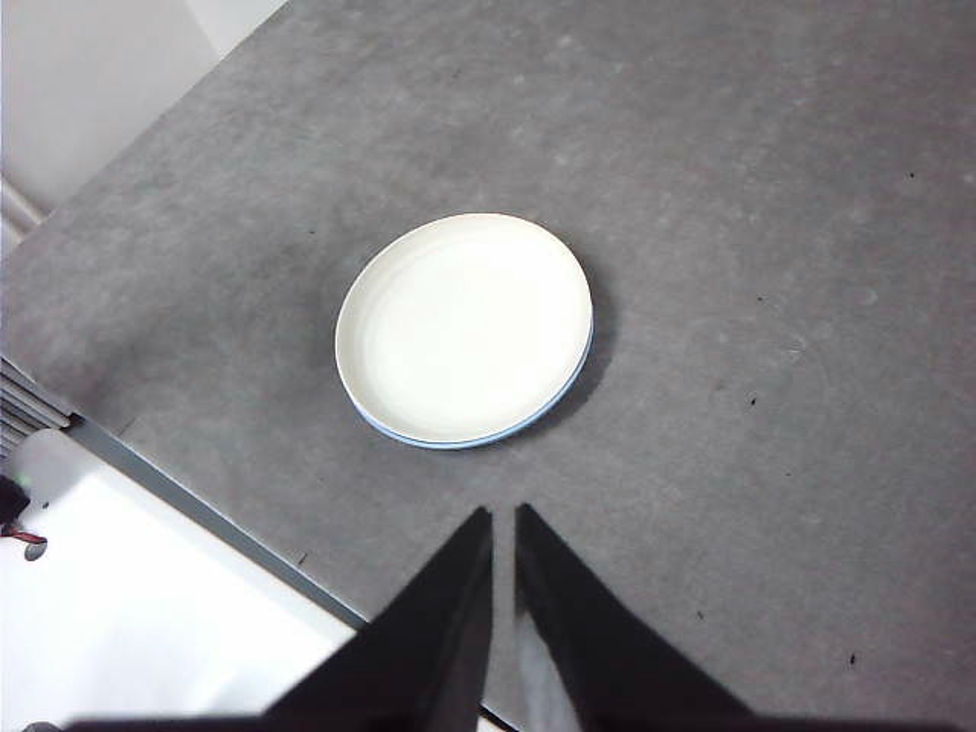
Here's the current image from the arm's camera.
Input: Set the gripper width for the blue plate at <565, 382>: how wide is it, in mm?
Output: Approximately 202 millimeters.
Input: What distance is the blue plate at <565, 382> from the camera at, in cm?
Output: Approximately 48.0 centimeters.
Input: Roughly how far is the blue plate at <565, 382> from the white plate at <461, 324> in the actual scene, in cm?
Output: Approximately 11.3 centimeters.
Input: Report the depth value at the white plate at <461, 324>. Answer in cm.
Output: Approximately 54.9 centimeters.
